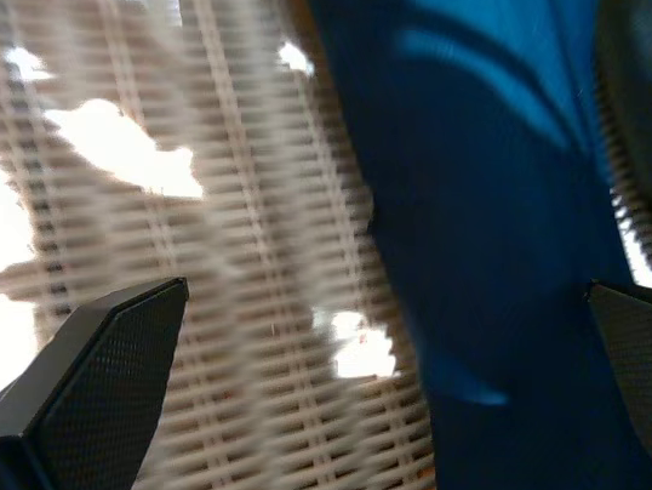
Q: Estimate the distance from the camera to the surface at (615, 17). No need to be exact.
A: The depth is 18 cm.
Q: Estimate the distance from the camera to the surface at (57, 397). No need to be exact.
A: The depth is 7 cm.
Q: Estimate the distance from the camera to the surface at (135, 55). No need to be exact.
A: The depth is 13 cm.
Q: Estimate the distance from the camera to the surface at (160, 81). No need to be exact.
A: The depth is 13 cm.
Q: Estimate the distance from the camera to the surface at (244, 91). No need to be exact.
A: The depth is 14 cm.
